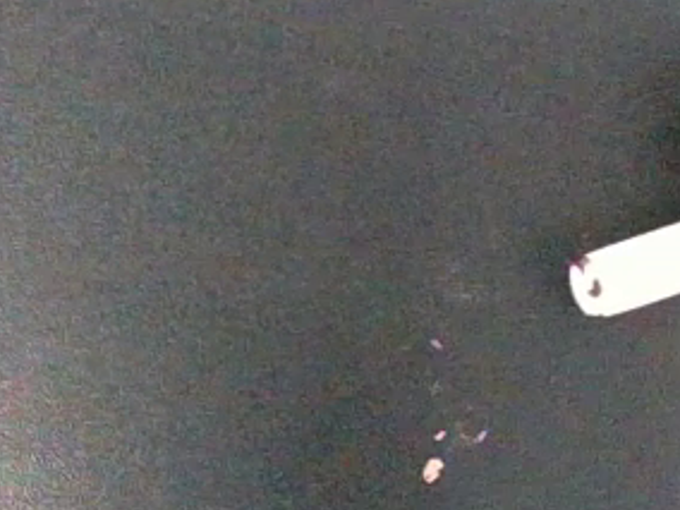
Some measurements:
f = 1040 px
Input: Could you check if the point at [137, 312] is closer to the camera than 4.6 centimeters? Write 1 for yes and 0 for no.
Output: 0
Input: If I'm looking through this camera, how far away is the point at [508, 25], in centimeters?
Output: Approximately 9.7 centimeters.
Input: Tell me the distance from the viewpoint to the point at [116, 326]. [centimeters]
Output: Approximately 9.7 centimeters.
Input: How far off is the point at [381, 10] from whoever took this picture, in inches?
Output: Approximately 3.8 inches.
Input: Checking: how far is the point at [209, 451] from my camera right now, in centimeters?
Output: Approximately 9.9 centimeters.
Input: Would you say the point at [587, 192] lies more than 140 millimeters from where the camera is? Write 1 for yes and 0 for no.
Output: 0
